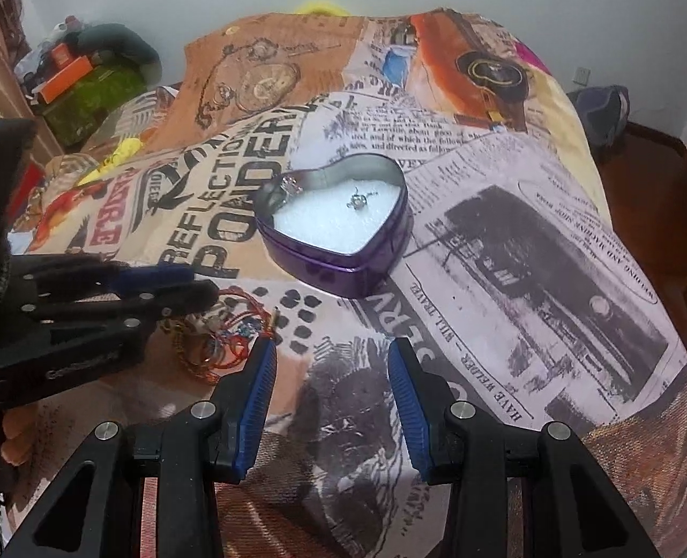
Prompt: is the surface at (577, 424) more distant from the lens than the surface at (77, 406)
(yes/no)
Response: No

Prompt: Range to the surface at (421, 43)?
Response: About 547 millimeters

Prompt: Checking: how far is the surface at (77, 406) from the surface at (166, 314)?
Response: About 101 millimeters

Prompt: I need to know which is nearer the camera, the surface at (487, 123) or the surface at (376, 429).
Response: The surface at (376, 429)

Prompt: For this image, determine the depth of the surface at (166, 314).
Response: About 145 millimeters

Prompt: I want to know how far the surface at (421, 87) is from the camera.
Response: About 470 millimeters

